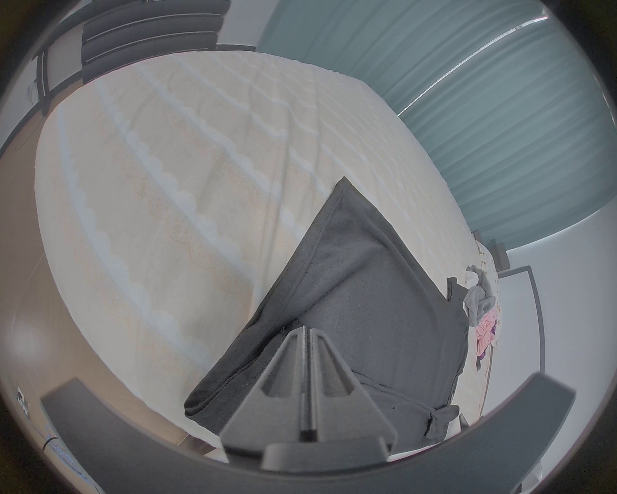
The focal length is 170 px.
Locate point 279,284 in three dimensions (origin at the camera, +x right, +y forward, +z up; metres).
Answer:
(-0.026, 0.148, -0.034)

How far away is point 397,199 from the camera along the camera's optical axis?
0.329m

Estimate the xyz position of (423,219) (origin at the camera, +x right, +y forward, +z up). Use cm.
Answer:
(30.8, 38.8, 7.4)

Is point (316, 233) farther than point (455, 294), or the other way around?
point (455, 294)

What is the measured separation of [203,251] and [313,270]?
103 millimetres

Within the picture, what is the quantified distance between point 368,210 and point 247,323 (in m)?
0.206

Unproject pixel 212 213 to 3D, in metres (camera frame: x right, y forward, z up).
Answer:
(-0.085, 0.134, 0.030)

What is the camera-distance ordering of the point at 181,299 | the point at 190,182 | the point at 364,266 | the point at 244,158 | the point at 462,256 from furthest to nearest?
the point at 462,256 → the point at 364,266 → the point at 244,158 → the point at 190,182 → the point at 181,299

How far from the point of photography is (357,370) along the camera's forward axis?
15.2cm

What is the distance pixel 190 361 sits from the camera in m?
0.094

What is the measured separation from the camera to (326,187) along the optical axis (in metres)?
0.222

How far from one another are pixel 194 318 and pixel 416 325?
314mm

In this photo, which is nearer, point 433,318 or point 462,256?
point 433,318

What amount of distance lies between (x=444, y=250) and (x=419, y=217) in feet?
0.570

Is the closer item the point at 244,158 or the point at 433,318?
the point at 244,158

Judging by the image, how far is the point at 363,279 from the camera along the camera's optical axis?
20.2 centimetres

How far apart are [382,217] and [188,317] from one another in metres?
0.268

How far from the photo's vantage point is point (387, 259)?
0.236 m

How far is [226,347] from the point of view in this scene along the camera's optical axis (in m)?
0.111

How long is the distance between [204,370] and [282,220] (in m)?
0.152

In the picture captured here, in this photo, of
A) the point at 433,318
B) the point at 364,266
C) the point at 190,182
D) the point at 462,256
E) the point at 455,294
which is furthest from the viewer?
the point at 462,256

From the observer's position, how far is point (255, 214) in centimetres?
15.6

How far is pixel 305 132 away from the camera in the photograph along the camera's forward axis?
23.8 cm
